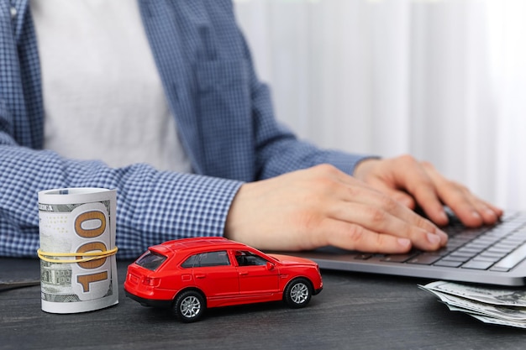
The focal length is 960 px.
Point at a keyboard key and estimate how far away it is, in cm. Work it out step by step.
Pixel: (477, 264)
Endpoints: (462, 265), (492, 263)
Size in pixels = √((492 - 462)² + (265 - 263)²) = 30 px
True size ≈ 1.8 cm
Depth = focal length · true size / size in pixels = 960 · 1.8 / 30 = 57.6 cm
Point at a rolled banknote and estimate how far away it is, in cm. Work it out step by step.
Pixel: (78, 248)
Endpoints: (78, 188), (78, 310)
Size in pixels = 310 - 188 = 122 px
True size ≈ 6.5 cm
Depth = focal length · true size / size in pixels = 960 · 6.5 / 122 = 51.1 cm
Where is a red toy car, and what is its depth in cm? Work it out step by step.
Pixel: (218, 276)
Endpoints: (126, 276), (321, 278)
Size in pixels = √((321 - 126)² + (278 - 276)²) = 195 px
True size ≈ 10.2 cm
Depth = focal length · true size / size in pixels = 960 · 10.2 / 195 = 50.2 cm
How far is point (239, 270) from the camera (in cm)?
50.4
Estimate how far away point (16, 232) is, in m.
0.69
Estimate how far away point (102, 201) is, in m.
0.52
